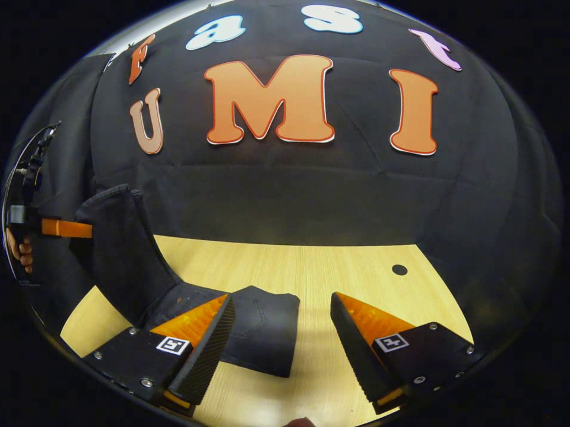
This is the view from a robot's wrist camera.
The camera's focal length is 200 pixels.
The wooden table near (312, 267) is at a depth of 21 inches.
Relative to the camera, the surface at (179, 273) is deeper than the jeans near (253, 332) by 8 inches.
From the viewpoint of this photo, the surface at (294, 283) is 19 inches away.
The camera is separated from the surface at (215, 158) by 20 inches.
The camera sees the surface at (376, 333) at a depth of 3 inches.
